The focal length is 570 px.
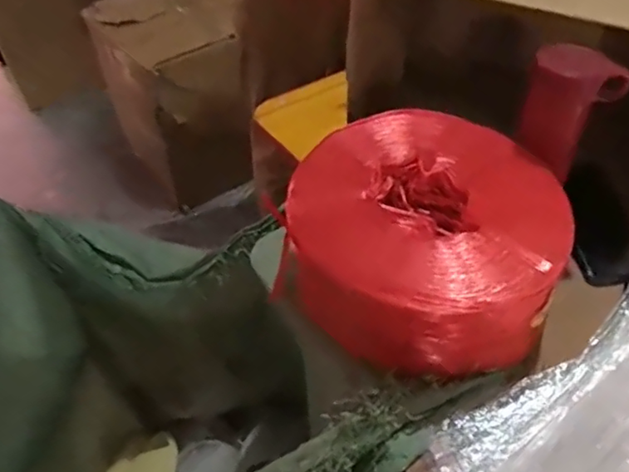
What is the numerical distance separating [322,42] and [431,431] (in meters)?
0.81

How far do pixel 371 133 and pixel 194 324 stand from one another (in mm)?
519

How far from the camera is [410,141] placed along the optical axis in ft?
2.03

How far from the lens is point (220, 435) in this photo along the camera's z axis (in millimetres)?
1159

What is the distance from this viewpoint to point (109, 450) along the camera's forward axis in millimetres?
1088

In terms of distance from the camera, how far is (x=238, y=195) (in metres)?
1.84

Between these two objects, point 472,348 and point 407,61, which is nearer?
point 472,348

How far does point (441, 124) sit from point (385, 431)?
340 mm

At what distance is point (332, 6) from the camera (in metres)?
1.04

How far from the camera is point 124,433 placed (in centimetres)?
108.3

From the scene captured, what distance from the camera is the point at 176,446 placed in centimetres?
113.8

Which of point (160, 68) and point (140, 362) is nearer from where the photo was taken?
point (140, 362)

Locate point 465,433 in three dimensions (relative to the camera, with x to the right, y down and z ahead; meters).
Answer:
(0.135, 0.176, 0.509)

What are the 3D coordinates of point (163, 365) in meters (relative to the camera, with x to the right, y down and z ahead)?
(-0.270, 0.231, 1.023)

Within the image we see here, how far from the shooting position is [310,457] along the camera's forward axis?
54.5 cm

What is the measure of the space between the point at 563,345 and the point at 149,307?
605 millimetres

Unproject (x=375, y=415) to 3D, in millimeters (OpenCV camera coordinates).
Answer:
(56, 164, 520)

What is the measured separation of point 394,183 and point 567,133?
18.2cm

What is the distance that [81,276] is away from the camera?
32.55 inches

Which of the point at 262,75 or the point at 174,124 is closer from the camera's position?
the point at 262,75

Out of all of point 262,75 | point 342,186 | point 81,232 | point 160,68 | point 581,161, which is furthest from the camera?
point 160,68

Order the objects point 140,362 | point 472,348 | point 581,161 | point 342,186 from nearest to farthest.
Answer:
point 472,348 < point 342,186 < point 581,161 < point 140,362

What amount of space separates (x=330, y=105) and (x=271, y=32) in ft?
0.60
